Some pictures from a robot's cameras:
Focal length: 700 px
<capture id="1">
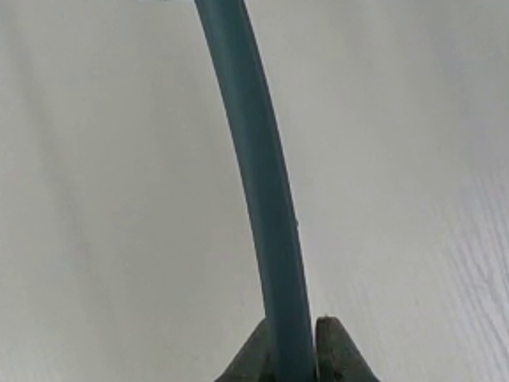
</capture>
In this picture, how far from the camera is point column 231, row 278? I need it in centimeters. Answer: 39.9
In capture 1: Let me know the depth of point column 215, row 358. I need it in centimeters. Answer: 39.5
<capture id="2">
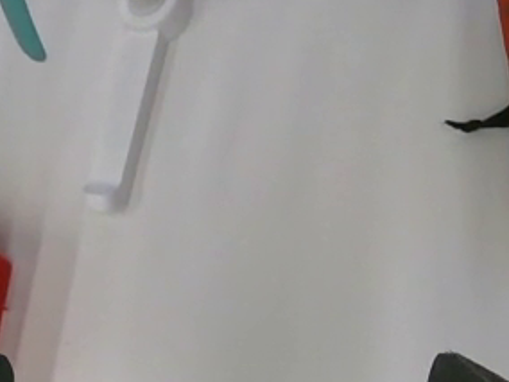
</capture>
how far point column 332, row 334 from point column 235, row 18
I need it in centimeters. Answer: 28.0
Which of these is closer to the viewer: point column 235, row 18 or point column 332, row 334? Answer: point column 332, row 334
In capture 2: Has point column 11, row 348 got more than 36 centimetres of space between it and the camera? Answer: Yes.
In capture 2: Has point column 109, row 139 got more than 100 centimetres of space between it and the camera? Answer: No.
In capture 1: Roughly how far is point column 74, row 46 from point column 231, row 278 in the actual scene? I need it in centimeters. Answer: 16.9
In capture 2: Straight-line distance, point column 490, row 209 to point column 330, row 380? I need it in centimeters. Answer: 16.3
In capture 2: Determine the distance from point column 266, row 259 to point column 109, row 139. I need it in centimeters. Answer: 16.4
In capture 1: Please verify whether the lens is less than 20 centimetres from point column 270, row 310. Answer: Yes.
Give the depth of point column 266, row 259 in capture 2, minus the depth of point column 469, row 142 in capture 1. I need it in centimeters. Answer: 14.0
